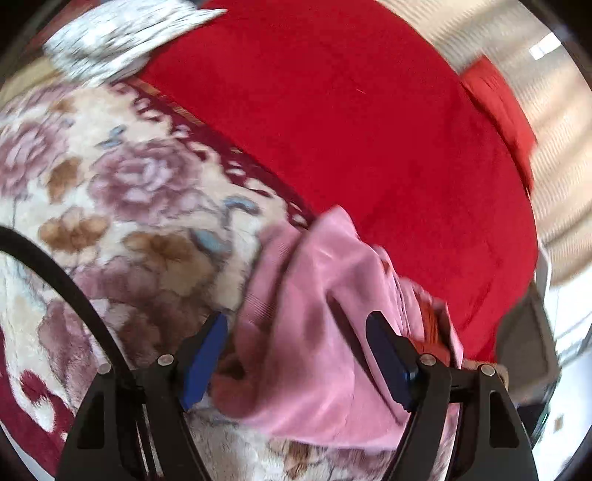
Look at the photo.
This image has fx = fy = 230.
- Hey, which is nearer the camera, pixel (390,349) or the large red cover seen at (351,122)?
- Pixel (390,349) sits closer.
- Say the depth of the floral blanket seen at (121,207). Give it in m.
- 0.144 m, roughly.
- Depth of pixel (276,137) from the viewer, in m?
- I'd say 0.319 m.
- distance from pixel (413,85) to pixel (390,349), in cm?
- About 48.6 cm apart.
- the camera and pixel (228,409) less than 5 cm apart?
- No
